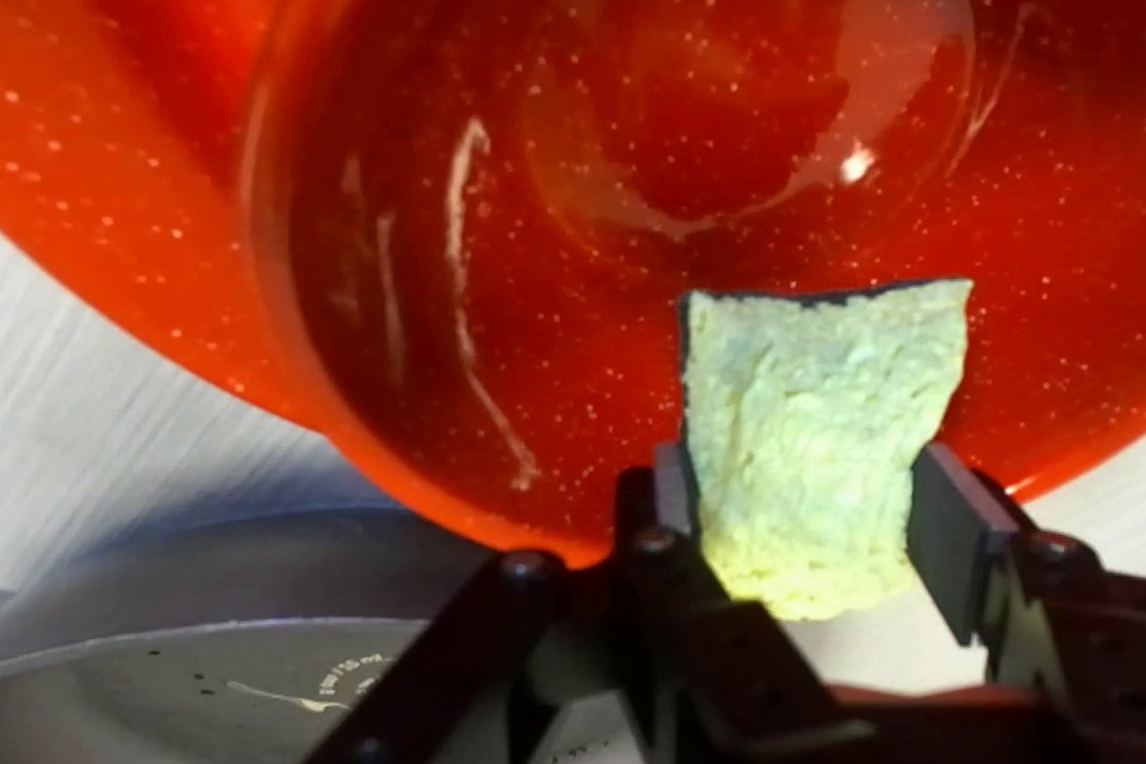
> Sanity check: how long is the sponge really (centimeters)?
6.3cm
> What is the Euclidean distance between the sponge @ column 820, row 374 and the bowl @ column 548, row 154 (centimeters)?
6.9cm
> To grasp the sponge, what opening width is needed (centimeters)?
4.4cm
